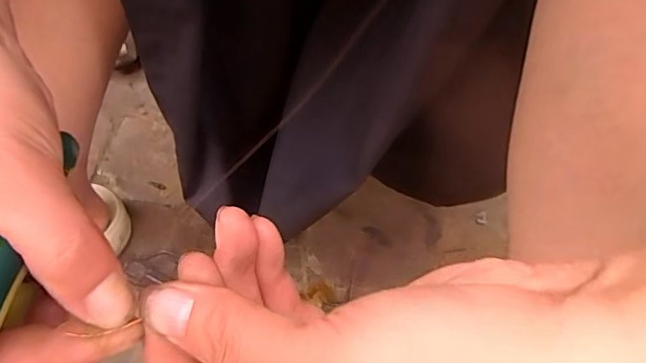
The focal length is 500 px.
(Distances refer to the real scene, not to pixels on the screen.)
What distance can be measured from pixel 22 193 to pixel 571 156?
0.19m

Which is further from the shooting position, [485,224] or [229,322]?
[485,224]

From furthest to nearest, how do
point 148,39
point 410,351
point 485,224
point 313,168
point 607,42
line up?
point 485,224 → point 313,168 → point 148,39 → point 607,42 → point 410,351

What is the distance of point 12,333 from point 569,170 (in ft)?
0.65

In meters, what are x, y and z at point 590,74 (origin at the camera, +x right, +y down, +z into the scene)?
(0.088, -0.036, 0.188)

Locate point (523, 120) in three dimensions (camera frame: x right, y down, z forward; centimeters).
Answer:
(8.4, -2.6, 23.3)

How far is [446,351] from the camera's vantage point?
0.12 m

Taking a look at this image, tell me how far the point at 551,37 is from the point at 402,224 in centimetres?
37.2

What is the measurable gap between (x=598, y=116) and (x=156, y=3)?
195 mm

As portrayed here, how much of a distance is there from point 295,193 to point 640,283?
185 mm

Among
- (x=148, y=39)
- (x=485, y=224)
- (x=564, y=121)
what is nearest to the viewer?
(x=564, y=121)

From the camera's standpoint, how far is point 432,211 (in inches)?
22.73

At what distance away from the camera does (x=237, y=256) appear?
0.15m

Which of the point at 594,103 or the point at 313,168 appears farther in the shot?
the point at 313,168

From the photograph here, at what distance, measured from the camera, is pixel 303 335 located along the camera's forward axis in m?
0.12

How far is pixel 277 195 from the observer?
30.6cm

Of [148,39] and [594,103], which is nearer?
[594,103]

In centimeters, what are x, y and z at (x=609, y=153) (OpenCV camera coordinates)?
(9.6, -1.0, 19.3)

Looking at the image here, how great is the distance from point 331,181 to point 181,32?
11.6 cm

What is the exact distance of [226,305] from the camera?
13.6 cm

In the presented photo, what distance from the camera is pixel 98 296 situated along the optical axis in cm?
13.4

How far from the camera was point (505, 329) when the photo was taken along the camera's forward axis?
0.401 ft

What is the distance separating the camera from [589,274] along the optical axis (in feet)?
0.50
